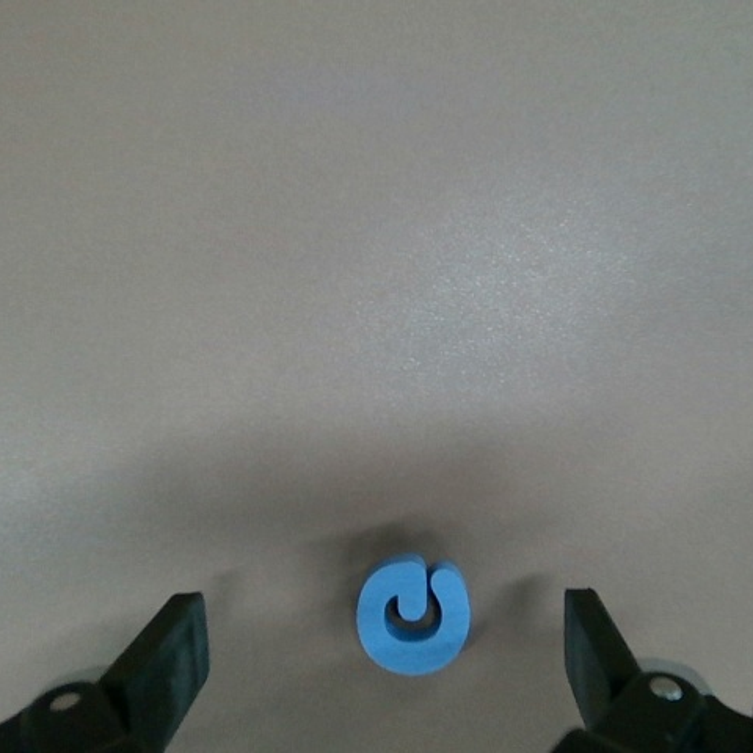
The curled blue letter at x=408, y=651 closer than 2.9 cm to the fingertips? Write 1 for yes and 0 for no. 1
